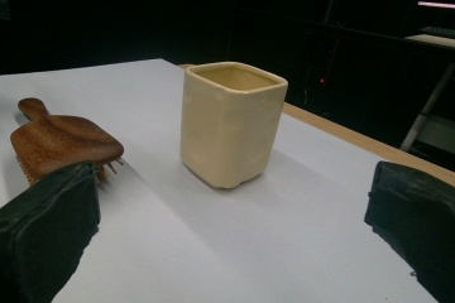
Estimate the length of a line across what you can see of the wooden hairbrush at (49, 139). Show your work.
Real size: about 9.5 cm
Endpoints: (12, 142), (111, 136)
Apparent size = sqrt((111 - 12)^2 + (142 - 136)^2) = 99 px
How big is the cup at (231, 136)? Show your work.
Real size: about 13.8 cm
Endpoints: (228, 186), (237, 62)
Apparent size = sqrt((237 - 228)^2 + (186 - 62)^2) = 124 px
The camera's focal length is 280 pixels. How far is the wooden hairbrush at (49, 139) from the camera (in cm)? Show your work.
Distance = focal length * real size / apparent size = 280 * 9.5 / 99 = 26.9 cm
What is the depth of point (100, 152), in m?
0.240
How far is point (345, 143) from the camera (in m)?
0.400
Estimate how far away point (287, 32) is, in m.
1.461
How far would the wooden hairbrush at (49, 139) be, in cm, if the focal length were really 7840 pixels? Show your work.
Distance = focal length * real size / apparent size = 7840 * 9.5 / 99 = 752.3 cm
